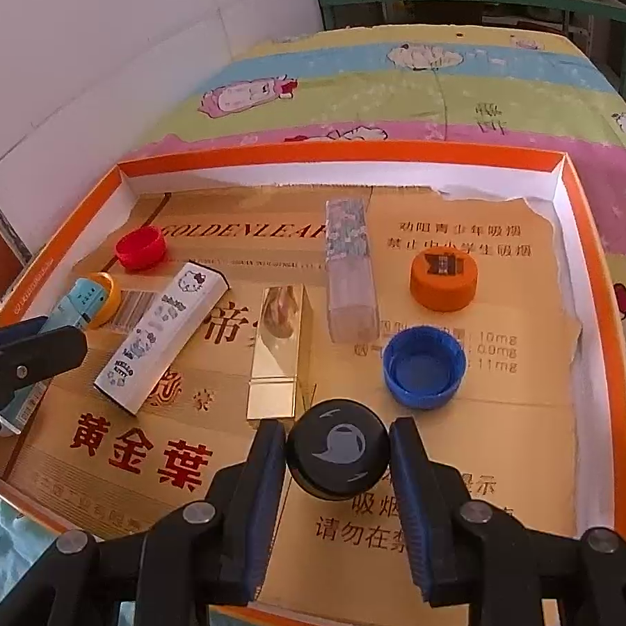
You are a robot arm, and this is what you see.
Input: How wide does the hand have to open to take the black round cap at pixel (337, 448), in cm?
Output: Approx. 2.9 centimeters
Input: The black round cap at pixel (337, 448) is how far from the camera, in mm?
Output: Approx. 111 millimeters
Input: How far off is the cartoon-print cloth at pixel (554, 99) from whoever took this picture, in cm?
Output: Approx. 31.6 centimeters
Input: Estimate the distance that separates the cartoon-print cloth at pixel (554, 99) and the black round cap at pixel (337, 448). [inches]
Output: Approx. 14.5 inches
